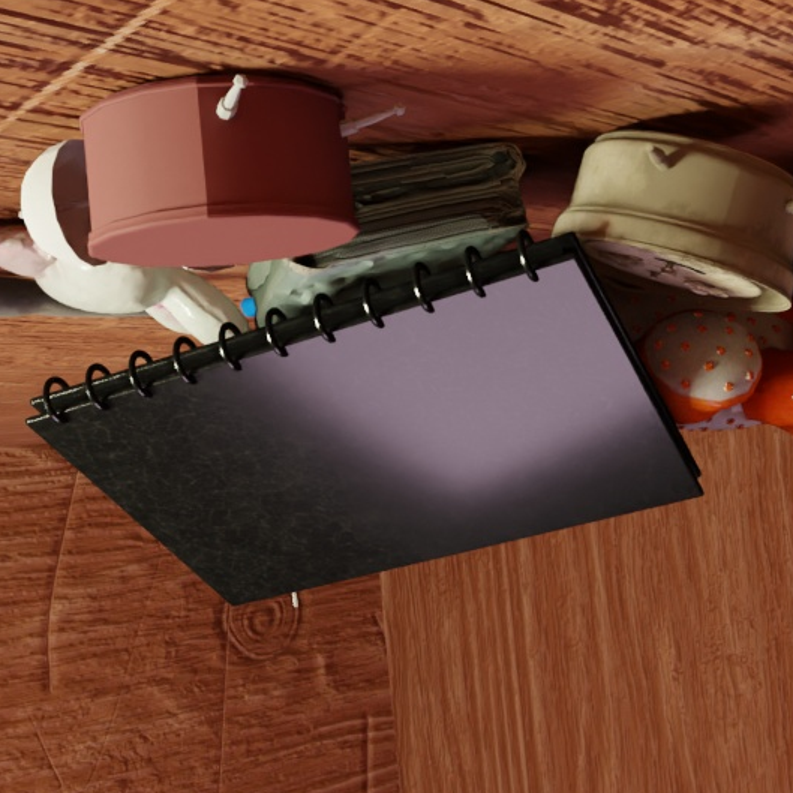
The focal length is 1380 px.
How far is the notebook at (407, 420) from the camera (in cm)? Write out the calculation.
Opposite edges: (120, 509), (638, 355)
Real span ≈ 22.1 cm
Span in pixels = √((638 − 120)² + (509 − 355)²) = 540 px
Distance = focal length × real span / span in pixels = 1380 × 22.1 / 540 = 56.5 cm
